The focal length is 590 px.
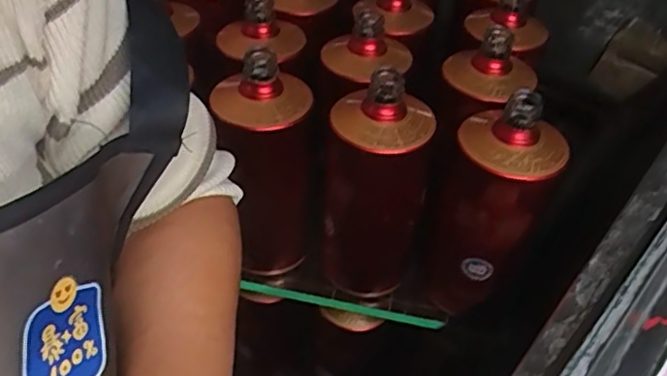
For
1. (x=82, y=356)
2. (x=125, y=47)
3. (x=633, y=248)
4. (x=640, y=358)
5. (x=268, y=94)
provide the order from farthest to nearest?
(x=268, y=94), (x=633, y=248), (x=640, y=358), (x=125, y=47), (x=82, y=356)

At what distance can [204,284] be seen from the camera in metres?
0.30

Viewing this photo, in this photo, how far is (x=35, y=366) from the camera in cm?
19.3

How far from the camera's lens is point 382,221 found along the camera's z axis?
47.8cm

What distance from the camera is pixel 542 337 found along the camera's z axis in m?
0.35

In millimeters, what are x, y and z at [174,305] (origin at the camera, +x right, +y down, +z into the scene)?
(-76, 56, 279)

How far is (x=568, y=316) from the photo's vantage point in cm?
36.0

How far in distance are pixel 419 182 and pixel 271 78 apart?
0.14 m

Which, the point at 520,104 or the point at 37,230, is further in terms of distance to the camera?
the point at 520,104

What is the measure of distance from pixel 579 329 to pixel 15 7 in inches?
13.02

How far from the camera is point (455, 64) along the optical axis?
526mm

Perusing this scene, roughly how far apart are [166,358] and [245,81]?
248mm

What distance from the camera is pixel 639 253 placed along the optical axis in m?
0.40

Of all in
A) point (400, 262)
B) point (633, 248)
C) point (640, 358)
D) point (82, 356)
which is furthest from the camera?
point (400, 262)

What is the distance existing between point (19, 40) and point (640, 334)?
35.8 cm

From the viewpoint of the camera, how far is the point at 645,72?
0.81 meters

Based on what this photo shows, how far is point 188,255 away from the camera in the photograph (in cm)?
30.7

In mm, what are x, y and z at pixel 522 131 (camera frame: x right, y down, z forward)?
(133, -40, 414)

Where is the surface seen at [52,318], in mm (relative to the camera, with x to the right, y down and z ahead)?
(-94, 44, 197)

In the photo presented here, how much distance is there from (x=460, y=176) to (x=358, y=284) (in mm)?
154

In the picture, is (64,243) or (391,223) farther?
(391,223)

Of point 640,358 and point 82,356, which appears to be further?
point 640,358

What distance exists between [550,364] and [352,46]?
311mm
